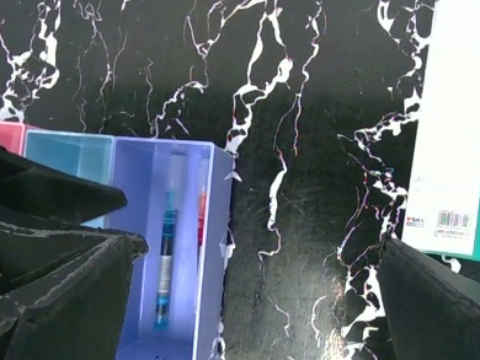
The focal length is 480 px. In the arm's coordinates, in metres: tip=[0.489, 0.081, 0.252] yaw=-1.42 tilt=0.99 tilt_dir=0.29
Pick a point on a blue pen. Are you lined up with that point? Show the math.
Blue pen: at (176, 164)
Where the gripper would land if it went straight down: (320, 242)
Offset right in the picture ~ -0.117 m
Offset up in the picture ~ 0.066 m
Picture right, in the arm's axes = (cos(yaw), sin(yaw)) = (cos(-1.42), sin(-1.42)) = (0.150, -0.989)
Picture up, in the arm's axes = (-sin(yaw), cos(yaw)) = (0.989, 0.150)
Move = offset right * picture right + offset up * picture up = -0.117 * (0.150, -0.989) + 0.066 * (0.989, 0.150) = (0.048, 0.126) m
New position = tip + move = (0.489, 0.081) + (0.048, 0.126) = (0.537, 0.207) m
Length of the move = sqrt(0.048**2 + 0.126**2) = 0.135 m
Lined up (within 0.02 m)? 0.135 >= 0.02, so no
